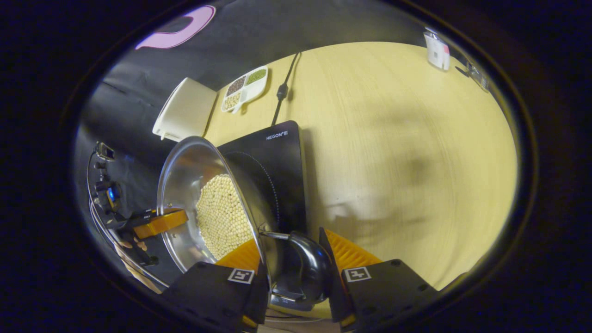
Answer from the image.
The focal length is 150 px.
camera to point x=194, y=238 distance pls
Tell me briefly. From the lens, point x=194, y=238 is about 21.3cm away.
camera to point x=225, y=262 distance pls
Tell me briefly. Relative to the camera, point x=225, y=262 sits at a depth of 7.0cm.
Are the camera and point x=190, y=212 separated by more than 9cm? Write 1 for yes and 0 for no. 1
Who is nearer to the camera, point x=179, y=120 or point x=257, y=266? Tell me briefly. Comparing point x=179, y=120 with point x=257, y=266, the nearer to the camera is point x=257, y=266.
Depth ordering question: point x=211, y=93 in front of point x=204, y=167 relative to the camera? Write 1 for yes and 0 for no. 0
Point x=179, y=120 to point x=225, y=262, how far? Tell me briefly. Measured in 3D, the distance from point x=179, y=120 to point x=225, y=262 is 52.2cm.
Measure how far point x=194, y=238 and point x=257, y=266 are from each other. Tell me briefly. The actual distance between point x=194, y=238 and point x=257, y=266 is close to 24.5cm.
